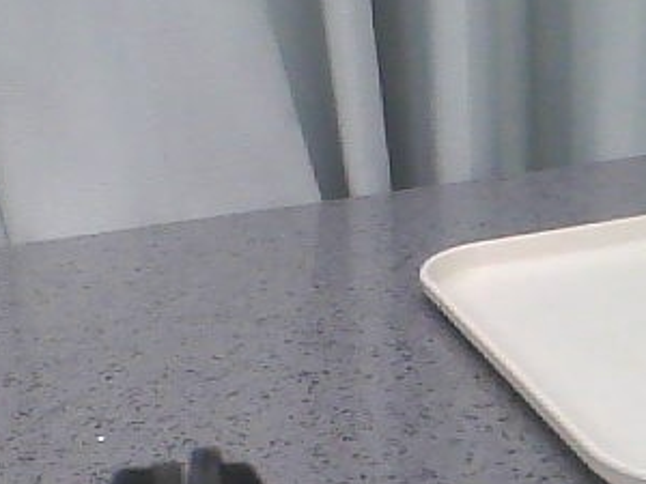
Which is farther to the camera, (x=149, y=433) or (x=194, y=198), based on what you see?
(x=194, y=198)

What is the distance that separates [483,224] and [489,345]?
0.184 metres

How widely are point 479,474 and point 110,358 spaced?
0.573 ft

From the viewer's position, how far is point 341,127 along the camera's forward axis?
622 mm

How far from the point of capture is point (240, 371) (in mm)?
406

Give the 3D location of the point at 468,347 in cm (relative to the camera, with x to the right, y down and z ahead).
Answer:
(5.4, 4.0, 40.8)

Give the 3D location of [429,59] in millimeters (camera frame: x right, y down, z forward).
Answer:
(60, -105, 630)

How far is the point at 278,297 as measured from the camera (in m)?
0.481

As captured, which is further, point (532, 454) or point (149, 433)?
point (149, 433)

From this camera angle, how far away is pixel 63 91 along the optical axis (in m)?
0.588

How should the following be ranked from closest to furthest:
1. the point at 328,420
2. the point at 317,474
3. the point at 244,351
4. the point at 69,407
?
1. the point at 317,474
2. the point at 328,420
3. the point at 69,407
4. the point at 244,351

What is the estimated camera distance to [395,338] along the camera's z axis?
0.422 metres

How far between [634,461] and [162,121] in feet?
1.186

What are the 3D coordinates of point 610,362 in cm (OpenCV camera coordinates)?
(9.8, 4.2, 38.3)

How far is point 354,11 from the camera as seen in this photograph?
0.592 metres

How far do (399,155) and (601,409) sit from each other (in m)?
0.324

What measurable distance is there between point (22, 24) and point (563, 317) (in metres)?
0.331

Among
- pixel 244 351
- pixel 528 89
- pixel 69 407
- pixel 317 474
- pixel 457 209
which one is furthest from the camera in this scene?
pixel 528 89

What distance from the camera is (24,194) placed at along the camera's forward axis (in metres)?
0.605

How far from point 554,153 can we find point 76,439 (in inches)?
15.96

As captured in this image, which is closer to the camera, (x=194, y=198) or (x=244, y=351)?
(x=244, y=351)

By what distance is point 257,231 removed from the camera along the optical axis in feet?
1.938

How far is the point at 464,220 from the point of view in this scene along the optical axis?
57.1cm
